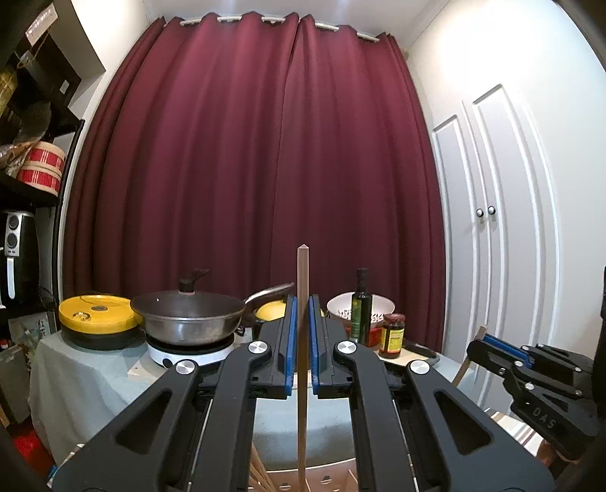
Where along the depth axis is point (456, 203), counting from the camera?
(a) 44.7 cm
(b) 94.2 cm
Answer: (b) 94.2 cm
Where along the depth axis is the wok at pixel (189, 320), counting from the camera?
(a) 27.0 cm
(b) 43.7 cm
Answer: (b) 43.7 cm
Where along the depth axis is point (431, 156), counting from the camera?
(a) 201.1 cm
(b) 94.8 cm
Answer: (b) 94.8 cm
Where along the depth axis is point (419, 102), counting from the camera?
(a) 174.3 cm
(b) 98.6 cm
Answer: (b) 98.6 cm
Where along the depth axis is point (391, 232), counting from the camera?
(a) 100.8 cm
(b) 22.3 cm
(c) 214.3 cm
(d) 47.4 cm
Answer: (a) 100.8 cm
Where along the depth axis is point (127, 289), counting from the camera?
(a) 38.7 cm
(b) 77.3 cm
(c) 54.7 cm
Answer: (b) 77.3 cm
